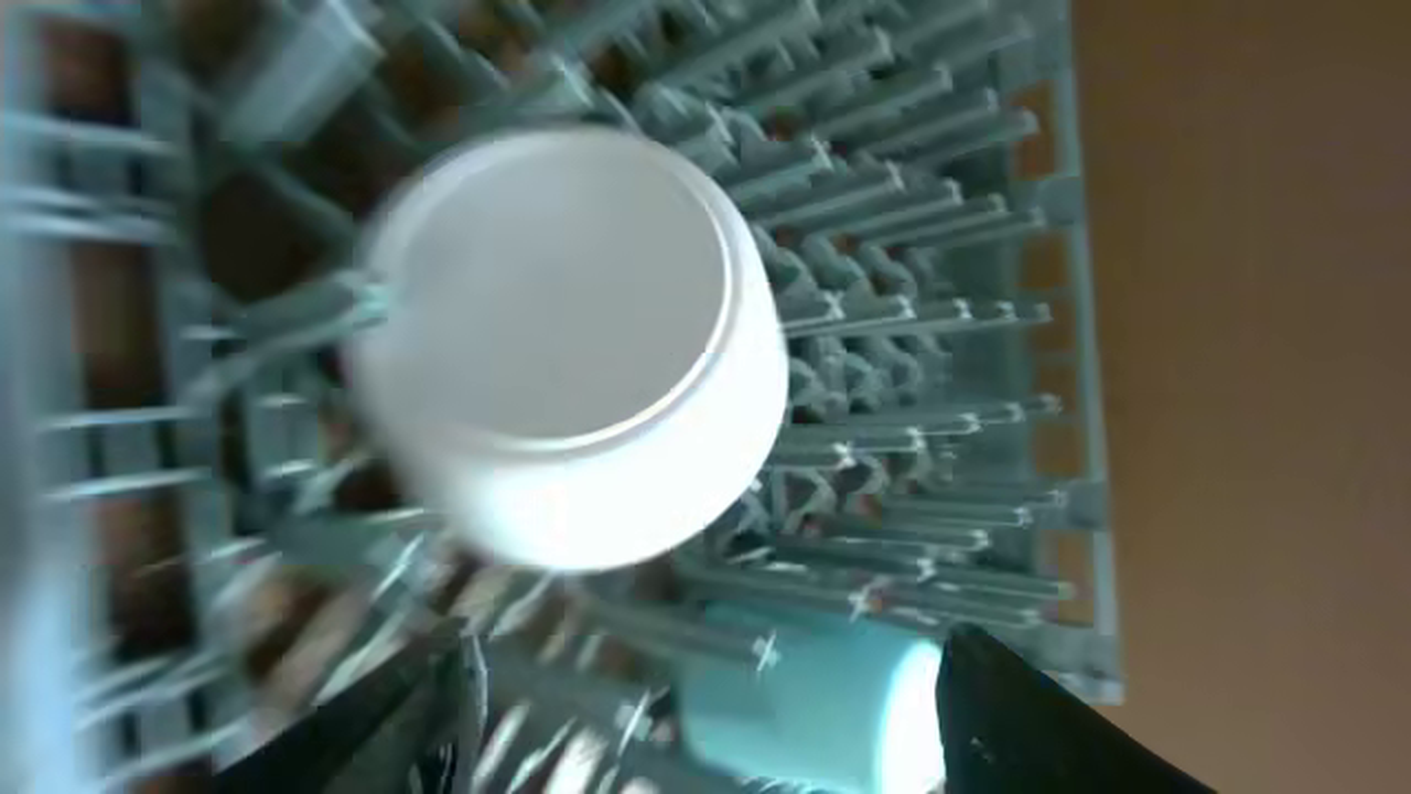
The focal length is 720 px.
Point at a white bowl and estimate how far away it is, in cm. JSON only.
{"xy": [563, 351], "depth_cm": 15.6}
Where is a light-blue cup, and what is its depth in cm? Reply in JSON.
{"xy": [805, 695], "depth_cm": 24.6}
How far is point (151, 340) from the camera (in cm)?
17.4
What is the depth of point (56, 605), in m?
0.16
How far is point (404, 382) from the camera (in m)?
0.15
